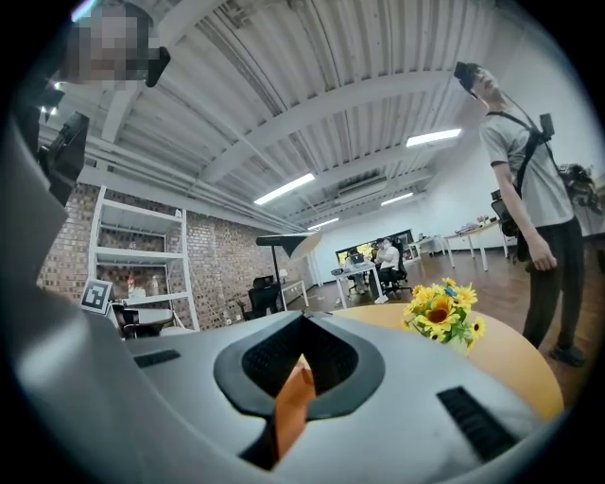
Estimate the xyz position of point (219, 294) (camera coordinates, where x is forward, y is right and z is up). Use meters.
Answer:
(2.123, -1.439, -0.928)

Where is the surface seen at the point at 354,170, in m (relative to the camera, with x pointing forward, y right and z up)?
(2.706, 1.057, 1.451)

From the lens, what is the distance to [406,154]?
7.520 ft

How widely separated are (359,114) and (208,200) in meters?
2.903

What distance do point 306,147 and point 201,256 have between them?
8.385 feet

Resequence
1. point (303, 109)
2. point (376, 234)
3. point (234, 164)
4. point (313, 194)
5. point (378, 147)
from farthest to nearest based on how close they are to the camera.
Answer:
point (376, 234), point (313, 194), point (378, 147), point (234, 164), point (303, 109)

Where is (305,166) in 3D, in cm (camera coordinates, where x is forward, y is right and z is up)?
(263.1, 2.8, 145.1)

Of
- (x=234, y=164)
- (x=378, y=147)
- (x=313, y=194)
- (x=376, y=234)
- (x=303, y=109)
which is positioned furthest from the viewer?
(x=376, y=234)

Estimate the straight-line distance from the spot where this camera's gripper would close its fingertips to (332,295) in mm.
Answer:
3942

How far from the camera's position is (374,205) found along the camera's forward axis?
4454mm

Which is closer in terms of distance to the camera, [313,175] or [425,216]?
[313,175]

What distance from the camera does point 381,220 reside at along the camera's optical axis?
4.500m

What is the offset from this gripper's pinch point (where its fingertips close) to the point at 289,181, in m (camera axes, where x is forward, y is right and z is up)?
(2.020, -0.222, 0.963)

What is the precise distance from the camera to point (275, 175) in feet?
8.682

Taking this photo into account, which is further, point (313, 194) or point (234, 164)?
point (313, 194)

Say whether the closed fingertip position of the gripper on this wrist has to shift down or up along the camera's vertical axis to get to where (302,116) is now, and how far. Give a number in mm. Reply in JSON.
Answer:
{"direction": "up", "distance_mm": 1533}

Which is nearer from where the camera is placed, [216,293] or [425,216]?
[216,293]

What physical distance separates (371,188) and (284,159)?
7.794 feet

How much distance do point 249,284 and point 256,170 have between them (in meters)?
2.255

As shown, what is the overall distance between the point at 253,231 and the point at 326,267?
2862mm

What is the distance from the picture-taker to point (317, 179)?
2988mm

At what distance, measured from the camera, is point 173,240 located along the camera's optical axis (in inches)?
66.30

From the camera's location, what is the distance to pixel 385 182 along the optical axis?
3.237 meters

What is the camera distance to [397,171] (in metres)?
3.242

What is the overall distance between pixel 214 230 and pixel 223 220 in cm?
36.5

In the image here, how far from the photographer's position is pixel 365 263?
2.834 metres

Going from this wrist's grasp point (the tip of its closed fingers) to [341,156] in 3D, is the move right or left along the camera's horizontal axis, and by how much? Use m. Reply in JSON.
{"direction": "right", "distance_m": 0.747}
